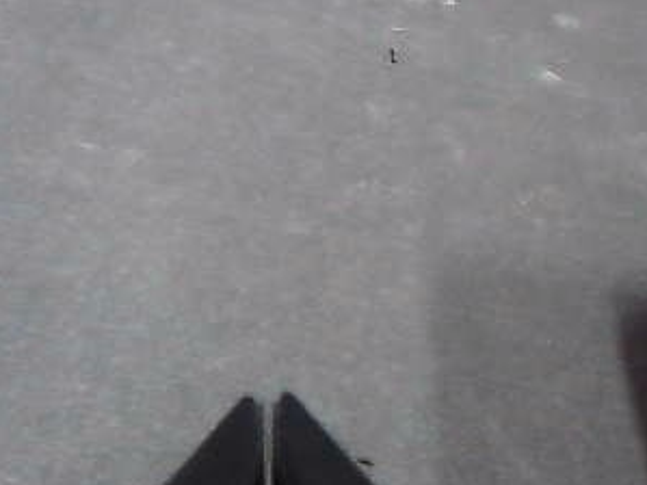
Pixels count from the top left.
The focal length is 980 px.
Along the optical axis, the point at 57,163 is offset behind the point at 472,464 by 0.08 m.
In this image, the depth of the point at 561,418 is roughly 0.31 m.
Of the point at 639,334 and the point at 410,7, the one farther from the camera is the point at 410,7.
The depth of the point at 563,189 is 0.41 m.
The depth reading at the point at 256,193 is 0.37 m.
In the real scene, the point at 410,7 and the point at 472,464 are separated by 0.31 m, point to point.
